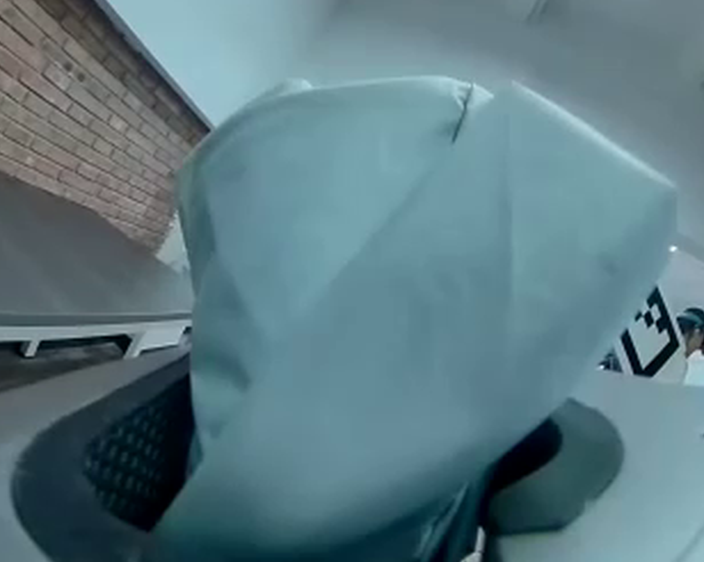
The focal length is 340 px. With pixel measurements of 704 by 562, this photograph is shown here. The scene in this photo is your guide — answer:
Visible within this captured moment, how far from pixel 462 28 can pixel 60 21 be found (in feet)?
7.794

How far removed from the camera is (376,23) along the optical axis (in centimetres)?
199.8

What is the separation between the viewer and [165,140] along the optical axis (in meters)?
1.500

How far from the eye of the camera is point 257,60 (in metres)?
1.603

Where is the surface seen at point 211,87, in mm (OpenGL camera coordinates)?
(-691, 912, -1408)

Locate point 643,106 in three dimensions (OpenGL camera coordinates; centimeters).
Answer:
(206.7, 105.9, -180.0)

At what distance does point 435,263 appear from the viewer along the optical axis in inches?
3.24

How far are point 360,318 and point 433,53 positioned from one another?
2.463 metres

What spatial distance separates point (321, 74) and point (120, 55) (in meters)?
1.373

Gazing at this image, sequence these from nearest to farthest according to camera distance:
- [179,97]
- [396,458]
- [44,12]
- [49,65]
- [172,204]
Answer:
1. [396,458]
2. [44,12]
3. [49,65]
4. [179,97]
5. [172,204]

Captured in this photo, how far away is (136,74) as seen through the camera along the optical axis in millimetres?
1101

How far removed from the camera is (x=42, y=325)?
466mm

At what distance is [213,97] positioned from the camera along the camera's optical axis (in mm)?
1463

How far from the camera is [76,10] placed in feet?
2.324

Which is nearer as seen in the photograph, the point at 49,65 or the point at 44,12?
the point at 44,12

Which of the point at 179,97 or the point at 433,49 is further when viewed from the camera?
the point at 433,49

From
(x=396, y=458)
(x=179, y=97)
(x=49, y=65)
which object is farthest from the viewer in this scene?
(x=179, y=97)

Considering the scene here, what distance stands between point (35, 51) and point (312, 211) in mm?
1341

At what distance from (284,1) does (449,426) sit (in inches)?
85.34

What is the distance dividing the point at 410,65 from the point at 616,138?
1469 mm

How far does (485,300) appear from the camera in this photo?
3.12 inches

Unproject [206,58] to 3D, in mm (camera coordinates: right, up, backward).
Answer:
(-671, 989, -1266)

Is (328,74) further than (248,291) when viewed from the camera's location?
Yes
